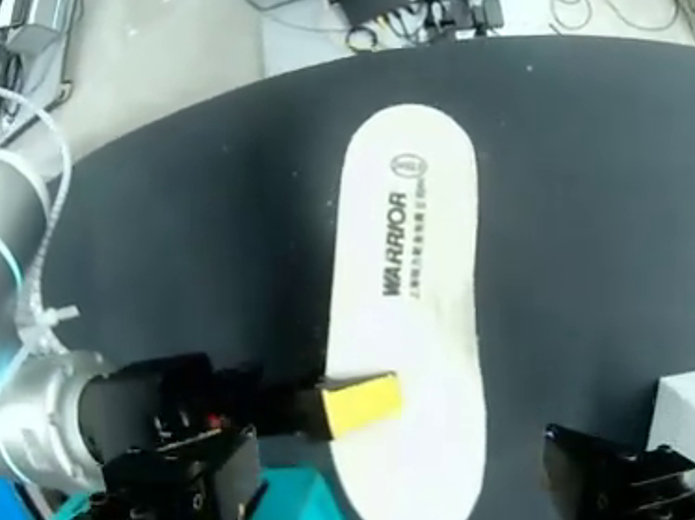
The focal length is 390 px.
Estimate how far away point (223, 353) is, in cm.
38.9
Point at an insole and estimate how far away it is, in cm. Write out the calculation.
Position in the image: (409, 307)
Endpoints: (329, 328), (474, 322)
Size in pixels = √((474 − 329)² + (328 − 322)²) = 145 px
Actual size ≈ 7.1 cm
Distance = focal length × actual size ÷ size in pixels = 390 × 7.1 ÷ 145 = 19.1 cm
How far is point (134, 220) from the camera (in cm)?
36.5
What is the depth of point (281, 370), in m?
0.387
